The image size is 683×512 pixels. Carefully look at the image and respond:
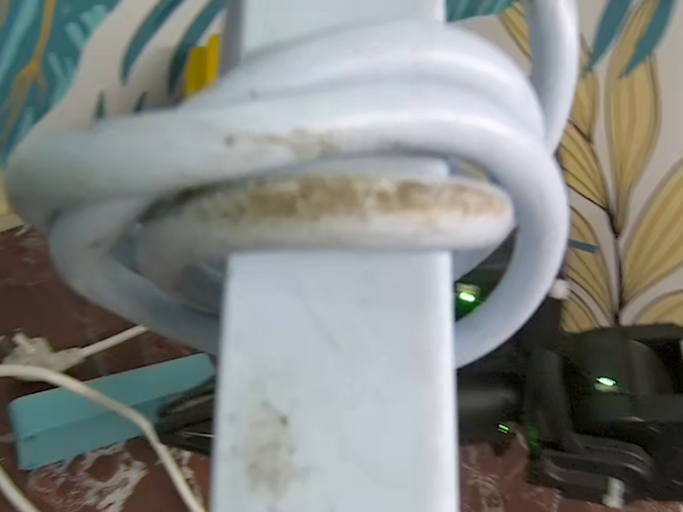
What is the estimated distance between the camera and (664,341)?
0.985 feet

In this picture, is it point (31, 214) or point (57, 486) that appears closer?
point (31, 214)

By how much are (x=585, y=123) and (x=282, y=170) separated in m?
0.69

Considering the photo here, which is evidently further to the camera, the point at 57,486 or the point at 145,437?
the point at 145,437

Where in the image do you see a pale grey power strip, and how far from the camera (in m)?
(332, 497), 0.054 m

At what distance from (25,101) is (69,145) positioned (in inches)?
22.13

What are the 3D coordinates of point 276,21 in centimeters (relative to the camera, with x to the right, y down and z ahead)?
(-0.8, -2.6, 7.2)

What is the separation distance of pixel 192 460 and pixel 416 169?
17.65 inches

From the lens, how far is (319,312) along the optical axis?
6.1 cm

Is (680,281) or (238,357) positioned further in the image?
(680,281)

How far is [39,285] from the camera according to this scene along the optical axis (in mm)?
517

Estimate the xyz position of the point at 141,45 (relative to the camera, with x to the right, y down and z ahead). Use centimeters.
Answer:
(-20.9, -19.9, 60.9)

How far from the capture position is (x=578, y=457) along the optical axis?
264 mm

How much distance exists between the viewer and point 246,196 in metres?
0.06

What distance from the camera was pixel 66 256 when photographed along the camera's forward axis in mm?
71

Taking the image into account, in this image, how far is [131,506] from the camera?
0.41 meters

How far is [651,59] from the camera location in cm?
62.0
